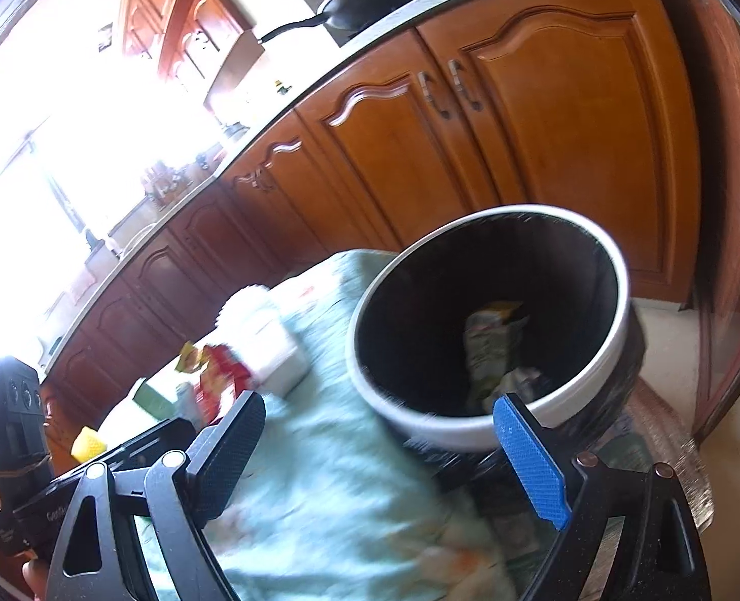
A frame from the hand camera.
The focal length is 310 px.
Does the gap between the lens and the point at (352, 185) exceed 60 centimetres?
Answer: Yes
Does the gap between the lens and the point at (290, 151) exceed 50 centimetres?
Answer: Yes
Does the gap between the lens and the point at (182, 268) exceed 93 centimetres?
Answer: Yes
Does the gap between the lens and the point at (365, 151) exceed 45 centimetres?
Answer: Yes
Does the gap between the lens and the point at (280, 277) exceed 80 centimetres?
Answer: Yes
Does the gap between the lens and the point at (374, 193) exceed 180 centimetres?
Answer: No
